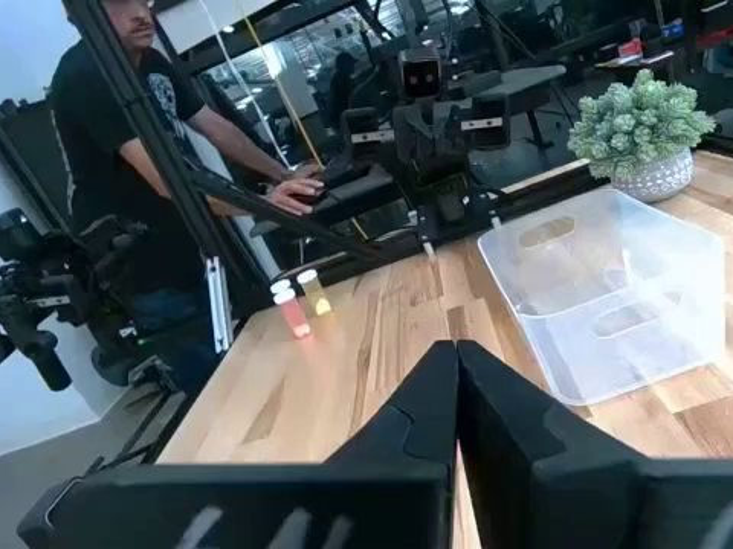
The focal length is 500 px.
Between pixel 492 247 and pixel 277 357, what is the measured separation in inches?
11.82

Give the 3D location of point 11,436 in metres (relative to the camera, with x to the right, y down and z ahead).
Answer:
(-2.024, 0.933, 3.012)

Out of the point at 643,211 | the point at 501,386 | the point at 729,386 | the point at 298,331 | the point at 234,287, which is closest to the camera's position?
the point at 501,386

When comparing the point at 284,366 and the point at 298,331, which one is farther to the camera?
the point at 298,331

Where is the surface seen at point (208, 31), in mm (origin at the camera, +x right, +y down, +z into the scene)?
(-1086, -1689, 3519)

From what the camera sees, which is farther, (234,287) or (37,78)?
(37,78)

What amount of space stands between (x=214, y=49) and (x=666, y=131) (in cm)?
364.0

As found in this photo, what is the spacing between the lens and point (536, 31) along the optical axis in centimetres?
330.3

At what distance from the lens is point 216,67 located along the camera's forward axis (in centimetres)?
359.9

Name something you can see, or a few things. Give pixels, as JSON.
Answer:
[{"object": "person", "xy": [101, 128]}]

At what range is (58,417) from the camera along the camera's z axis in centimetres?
296.0

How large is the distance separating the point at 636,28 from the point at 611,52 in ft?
0.556

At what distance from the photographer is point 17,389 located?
2902mm

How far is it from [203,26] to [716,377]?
3.909m

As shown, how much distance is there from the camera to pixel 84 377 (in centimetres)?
292.2

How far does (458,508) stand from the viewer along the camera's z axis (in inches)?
11.57

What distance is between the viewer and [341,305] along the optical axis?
679 mm

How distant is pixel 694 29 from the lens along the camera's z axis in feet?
6.374
